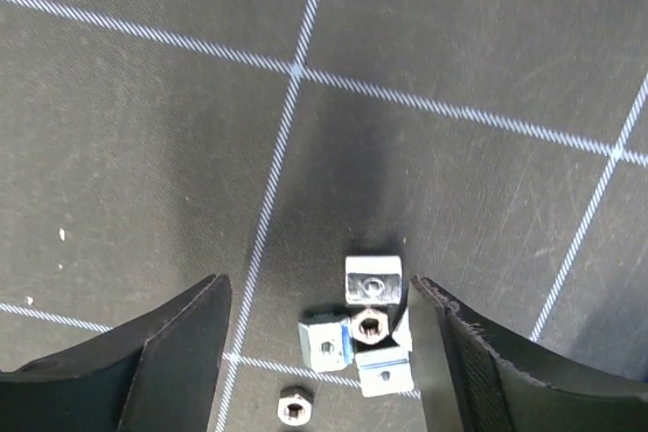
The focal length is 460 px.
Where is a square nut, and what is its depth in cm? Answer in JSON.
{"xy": [371, 276], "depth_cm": 16.2}
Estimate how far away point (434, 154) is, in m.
0.150
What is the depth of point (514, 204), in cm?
15.6
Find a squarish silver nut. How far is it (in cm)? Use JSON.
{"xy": [295, 402], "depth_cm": 17.5}
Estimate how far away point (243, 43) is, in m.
0.139
